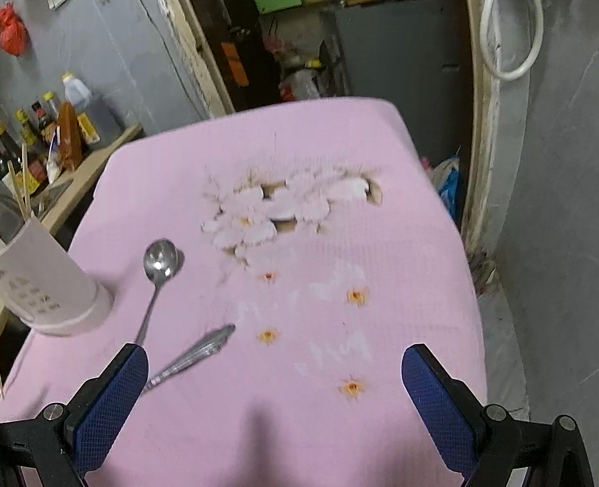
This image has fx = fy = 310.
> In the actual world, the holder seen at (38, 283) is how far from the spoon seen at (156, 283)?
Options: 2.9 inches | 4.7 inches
4.7 inches
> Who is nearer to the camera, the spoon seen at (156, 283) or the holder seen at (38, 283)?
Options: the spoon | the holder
the holder
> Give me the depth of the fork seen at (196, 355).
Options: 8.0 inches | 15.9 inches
8.0 inches
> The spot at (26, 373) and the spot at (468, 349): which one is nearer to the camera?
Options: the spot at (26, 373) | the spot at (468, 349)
the spot at (468, 349)
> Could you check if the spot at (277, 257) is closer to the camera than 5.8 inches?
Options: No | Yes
No
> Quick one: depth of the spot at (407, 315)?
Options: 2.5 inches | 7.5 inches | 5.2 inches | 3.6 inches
7.5 inches
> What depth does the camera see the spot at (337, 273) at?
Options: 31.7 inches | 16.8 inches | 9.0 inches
9.0 inches
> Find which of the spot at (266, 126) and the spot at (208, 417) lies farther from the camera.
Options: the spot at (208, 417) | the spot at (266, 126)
the spot at (266, 126)
